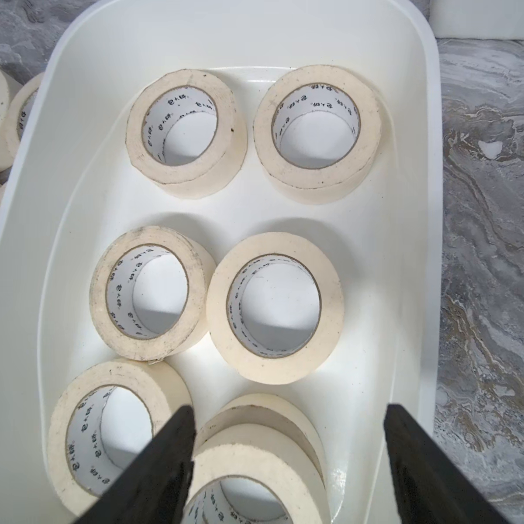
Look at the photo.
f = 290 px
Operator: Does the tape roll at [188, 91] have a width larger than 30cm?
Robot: no
